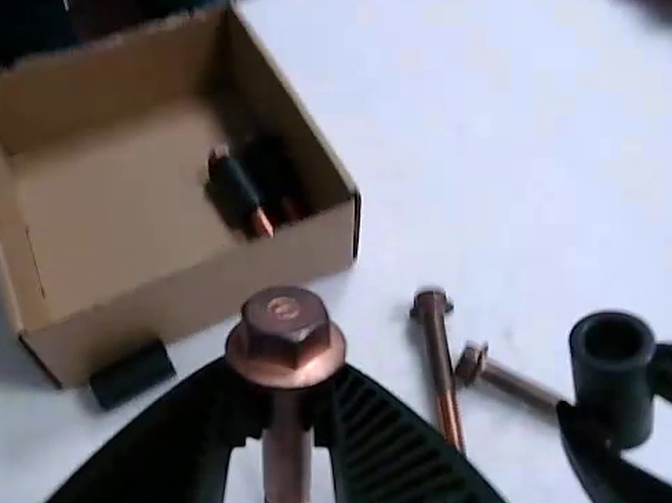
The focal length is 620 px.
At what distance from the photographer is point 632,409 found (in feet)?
0.484

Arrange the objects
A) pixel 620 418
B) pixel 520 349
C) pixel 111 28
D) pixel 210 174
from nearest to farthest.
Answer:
pixel 620 418 < pixel 520 349 < pixel 210 174 < pixel 111 28

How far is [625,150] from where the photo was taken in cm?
35.9

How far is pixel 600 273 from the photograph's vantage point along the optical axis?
313 mm

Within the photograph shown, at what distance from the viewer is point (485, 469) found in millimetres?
255

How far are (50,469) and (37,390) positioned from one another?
0.038 metres

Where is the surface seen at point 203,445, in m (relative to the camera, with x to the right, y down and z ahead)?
(-0.021, 0.031, 0.099)

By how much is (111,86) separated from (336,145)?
0.428 ft

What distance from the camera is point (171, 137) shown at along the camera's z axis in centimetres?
36.1

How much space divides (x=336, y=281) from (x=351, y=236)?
0.028m

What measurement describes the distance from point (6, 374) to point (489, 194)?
0.842ft

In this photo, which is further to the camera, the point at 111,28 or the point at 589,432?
the point at 111,28

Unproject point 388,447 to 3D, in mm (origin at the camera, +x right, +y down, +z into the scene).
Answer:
(8, 32, 100)

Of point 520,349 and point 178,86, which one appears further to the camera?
point 178,86

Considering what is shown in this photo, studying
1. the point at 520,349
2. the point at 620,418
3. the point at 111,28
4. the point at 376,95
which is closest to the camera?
the point at 620,418

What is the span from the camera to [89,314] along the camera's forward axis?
244mm

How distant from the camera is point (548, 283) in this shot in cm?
30.9

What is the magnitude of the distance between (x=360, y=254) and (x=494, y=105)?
0.136 metres

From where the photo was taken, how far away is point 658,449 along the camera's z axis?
10.31 inches

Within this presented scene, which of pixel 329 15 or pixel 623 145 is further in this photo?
pixel 329 15

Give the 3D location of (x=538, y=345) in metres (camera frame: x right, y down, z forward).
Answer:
(0.093, 0.043, 0.289)

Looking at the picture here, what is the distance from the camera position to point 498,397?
0.274 meters

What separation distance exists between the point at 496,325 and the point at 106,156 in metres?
0.232
